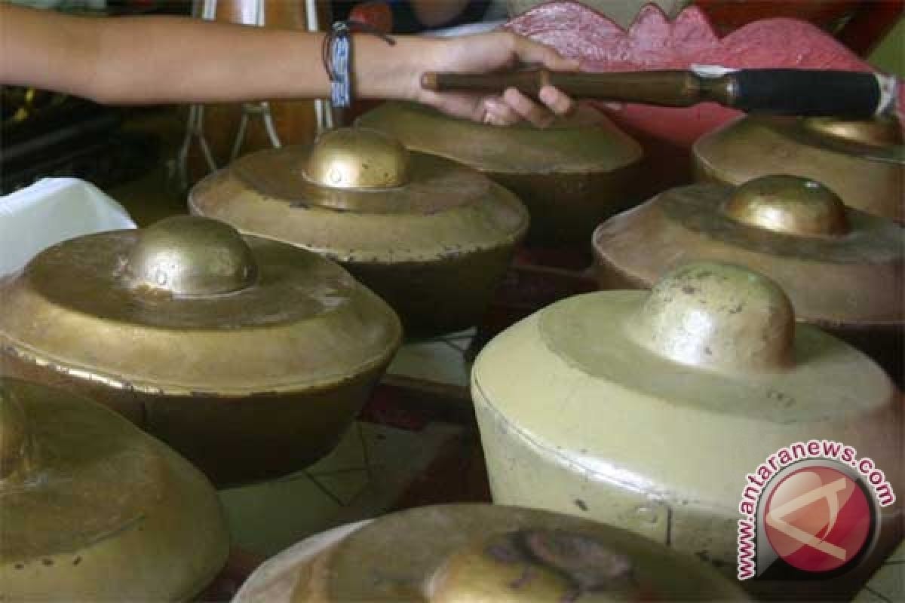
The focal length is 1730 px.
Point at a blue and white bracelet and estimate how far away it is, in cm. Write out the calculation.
Location: (344, 58)
Edge pixels: (333, 105), (354, 21)
Size in pixels = sqrt((354 - 333)^2 + (105 - 21)^2) = 87 px
Physical size: about 6.4 cm
Distance = focal length * physical size / size in pixels = 1730 * 6.4 / 87 = 127.3 cm
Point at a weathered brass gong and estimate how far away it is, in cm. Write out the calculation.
Location: (378, 221)
Edge pixels: (213, 175), (508, 261)
Size in pixels = sqrt((508 - 213)^2 + (261 - 175)^2) = 307 px
Physical size: about 19.7 cm
Distance = focal length * physical size / size in pixels = 1730 * 19.7 / 307 = 111.0 cm
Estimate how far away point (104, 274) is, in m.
0.957
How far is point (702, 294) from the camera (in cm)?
87.3
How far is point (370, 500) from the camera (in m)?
0.986
